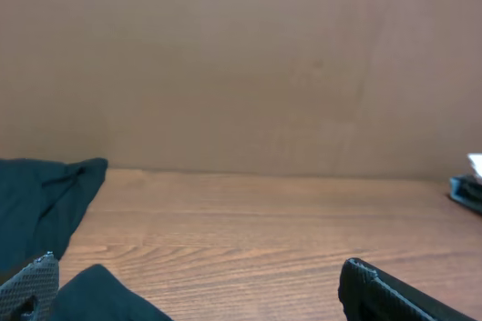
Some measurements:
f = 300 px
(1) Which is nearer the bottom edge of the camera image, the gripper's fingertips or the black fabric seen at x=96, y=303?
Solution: The black fabric seen at x=96, y=303
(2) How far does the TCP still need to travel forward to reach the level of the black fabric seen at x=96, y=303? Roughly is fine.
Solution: Around 13 centimeters
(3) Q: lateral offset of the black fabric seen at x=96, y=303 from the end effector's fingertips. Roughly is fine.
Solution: Left 10 centimeters
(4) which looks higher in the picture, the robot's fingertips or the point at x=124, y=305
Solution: The robot's fingertips
